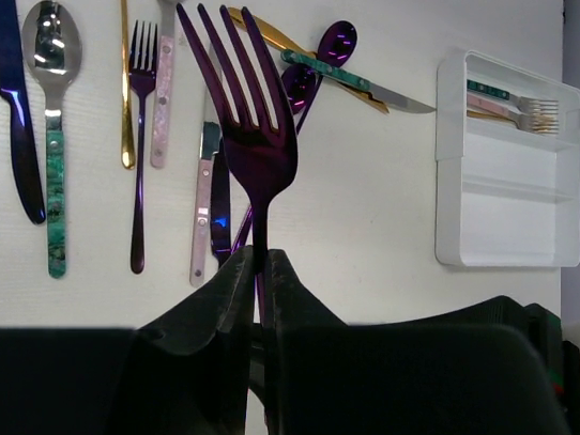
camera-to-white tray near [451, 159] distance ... 51 centimeters
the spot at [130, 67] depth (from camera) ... 35 centimeters
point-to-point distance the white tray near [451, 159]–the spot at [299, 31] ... 24 centimeters
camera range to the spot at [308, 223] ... 44 centimeters
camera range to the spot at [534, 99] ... 63 centimeters
